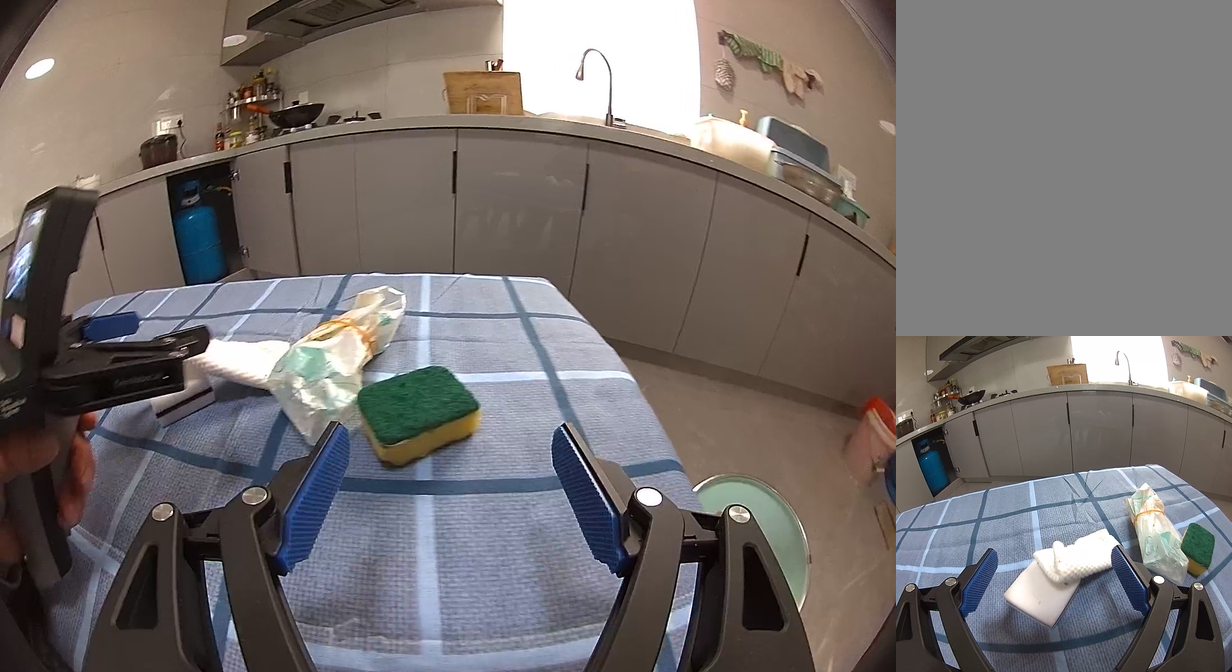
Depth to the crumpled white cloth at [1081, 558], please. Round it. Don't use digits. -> Fourteen centimetres
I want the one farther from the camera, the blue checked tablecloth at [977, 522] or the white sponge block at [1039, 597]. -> The blue checked tablecloth
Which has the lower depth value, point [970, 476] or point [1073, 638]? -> Point [1073, 638]
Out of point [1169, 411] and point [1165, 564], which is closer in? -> Point [1165, 564]
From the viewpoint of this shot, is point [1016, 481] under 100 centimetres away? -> Nope
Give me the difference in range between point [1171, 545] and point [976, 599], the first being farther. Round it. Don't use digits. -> Seven centimetres
